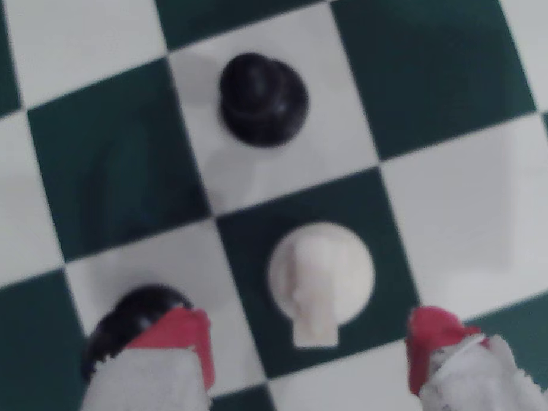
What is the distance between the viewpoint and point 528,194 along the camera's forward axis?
0.149 metres

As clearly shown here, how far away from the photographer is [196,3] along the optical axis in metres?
0.156

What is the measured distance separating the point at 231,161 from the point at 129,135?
0.024 metres

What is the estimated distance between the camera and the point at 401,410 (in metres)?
0.151

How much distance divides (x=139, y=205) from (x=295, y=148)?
3.6 cm

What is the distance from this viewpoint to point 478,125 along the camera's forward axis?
15.0 centimetres

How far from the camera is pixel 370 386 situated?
5.96 inches

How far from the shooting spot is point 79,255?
15.7 centimetres

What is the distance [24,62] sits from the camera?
159mm

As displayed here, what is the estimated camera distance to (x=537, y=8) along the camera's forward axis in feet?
0.489

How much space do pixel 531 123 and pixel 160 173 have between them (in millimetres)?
80

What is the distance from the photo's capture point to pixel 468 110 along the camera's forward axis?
0.150m

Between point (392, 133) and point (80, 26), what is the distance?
0.074 metres

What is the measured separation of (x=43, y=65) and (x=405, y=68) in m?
0.082

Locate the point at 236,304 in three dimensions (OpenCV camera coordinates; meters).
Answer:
(-0.008, 0.021, 0.154)

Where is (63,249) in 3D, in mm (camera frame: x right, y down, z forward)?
(-47, 10, 158)

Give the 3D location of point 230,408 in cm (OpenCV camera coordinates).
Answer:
(-1.0, 4.4, 15.4)
